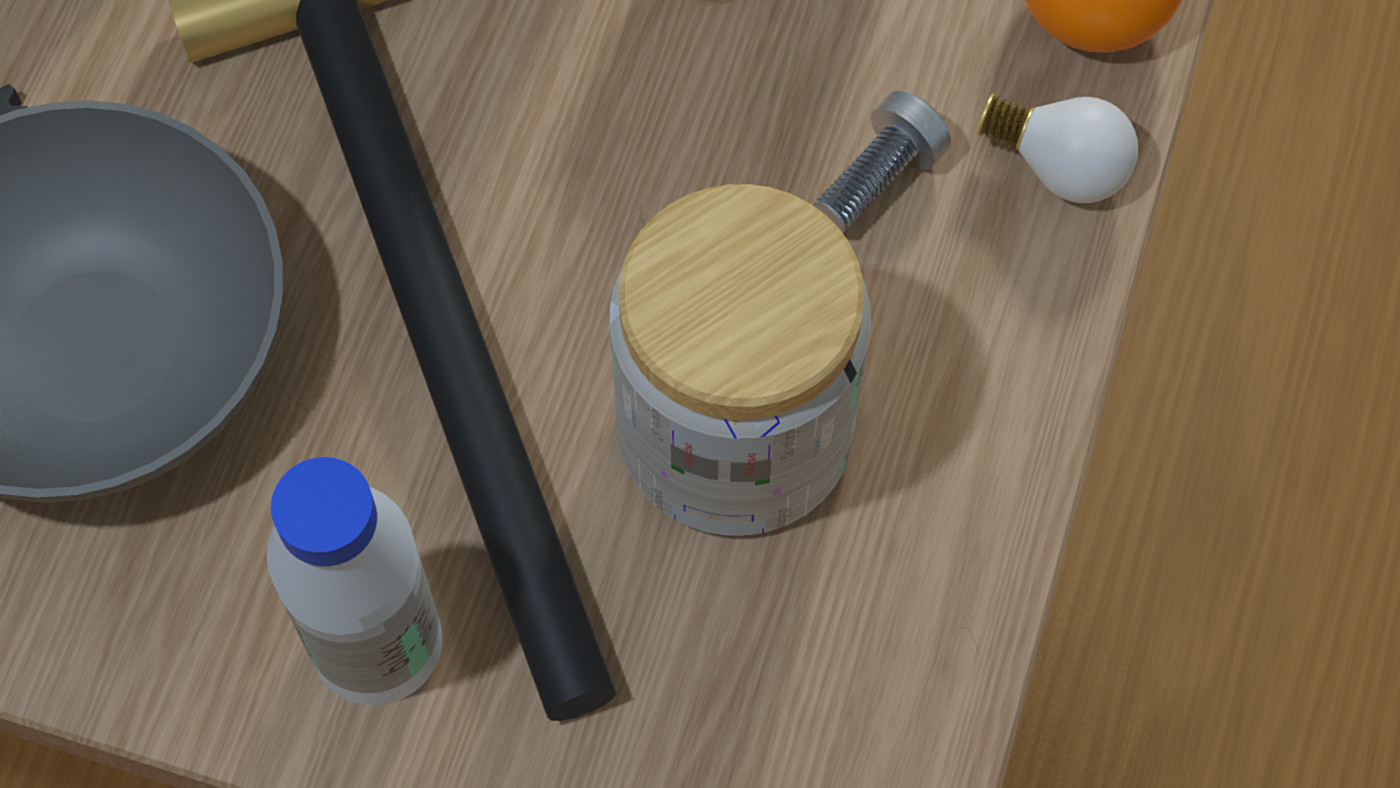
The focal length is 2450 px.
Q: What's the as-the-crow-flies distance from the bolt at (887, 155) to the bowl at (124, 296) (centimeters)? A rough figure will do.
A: My estimate is 28 centimetres.
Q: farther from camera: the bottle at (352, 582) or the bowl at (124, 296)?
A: The bowl is the farther one.
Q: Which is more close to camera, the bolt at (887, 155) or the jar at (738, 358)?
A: The jar is nearer the lens.
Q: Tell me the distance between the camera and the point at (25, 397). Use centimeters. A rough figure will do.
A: I'd say 88 centimetres.
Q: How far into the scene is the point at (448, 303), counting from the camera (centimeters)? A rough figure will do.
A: 87 centimetres, roughly.
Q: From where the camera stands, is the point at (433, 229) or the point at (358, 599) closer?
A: The point at (358, 599) is the nearer one.
